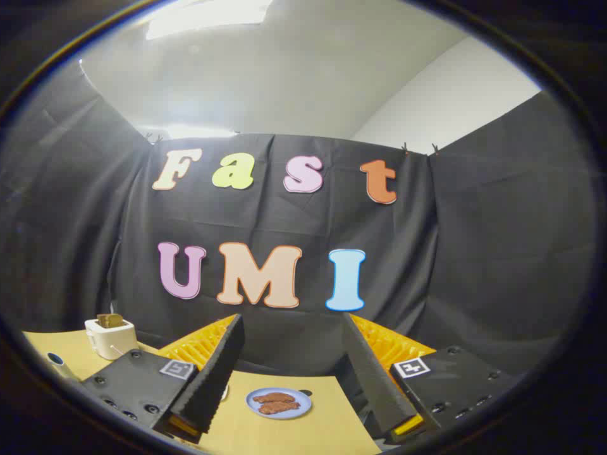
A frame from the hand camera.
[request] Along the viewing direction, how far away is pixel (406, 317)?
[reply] Around 81.2 centimetres
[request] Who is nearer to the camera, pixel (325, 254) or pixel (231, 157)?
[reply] Pixel (325, 254)
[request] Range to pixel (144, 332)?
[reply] Around 77.3 centimetres
